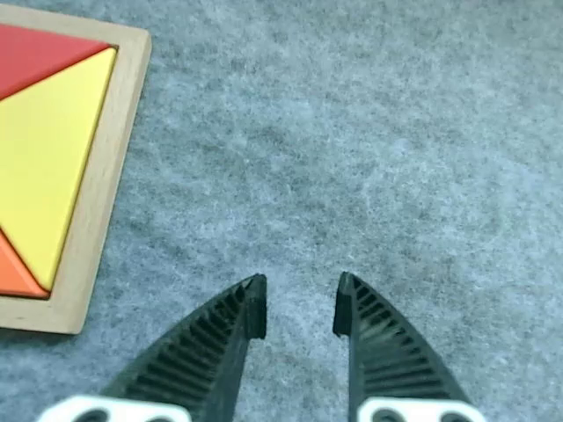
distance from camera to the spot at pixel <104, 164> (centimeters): 14.6
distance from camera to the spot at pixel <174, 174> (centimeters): 15.8
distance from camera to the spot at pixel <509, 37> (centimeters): 21.0
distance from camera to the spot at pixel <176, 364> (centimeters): 8.6
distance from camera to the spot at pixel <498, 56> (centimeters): 20.5
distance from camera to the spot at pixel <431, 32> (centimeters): 20.2
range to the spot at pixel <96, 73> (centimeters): 15.5
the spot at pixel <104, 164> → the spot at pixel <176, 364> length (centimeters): 9.0
